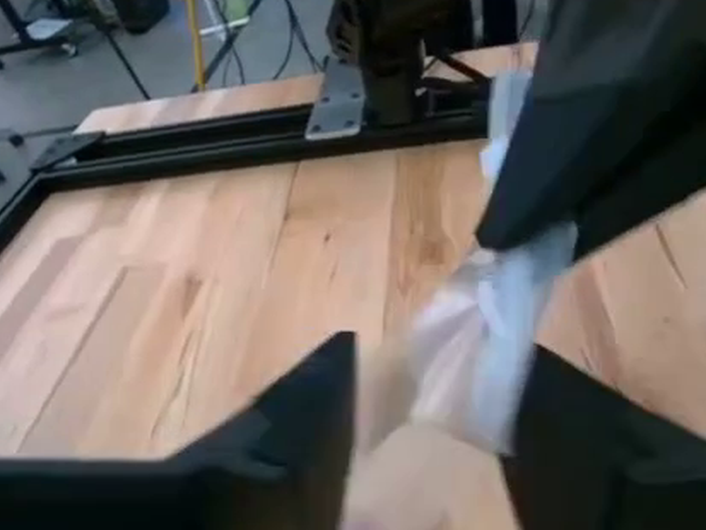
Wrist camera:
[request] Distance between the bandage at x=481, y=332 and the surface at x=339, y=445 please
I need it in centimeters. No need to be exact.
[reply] approx 3 centimeters
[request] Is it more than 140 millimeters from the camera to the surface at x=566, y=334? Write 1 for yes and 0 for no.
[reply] 1
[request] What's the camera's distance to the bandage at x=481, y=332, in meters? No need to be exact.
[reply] That's 0.10 meters.
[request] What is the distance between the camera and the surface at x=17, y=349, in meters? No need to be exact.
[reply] Maybe 0.41 meters.
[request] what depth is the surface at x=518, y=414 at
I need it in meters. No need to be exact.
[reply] 0.09 meters from the camera.
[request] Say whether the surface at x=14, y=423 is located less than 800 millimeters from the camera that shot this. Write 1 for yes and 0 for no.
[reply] 1
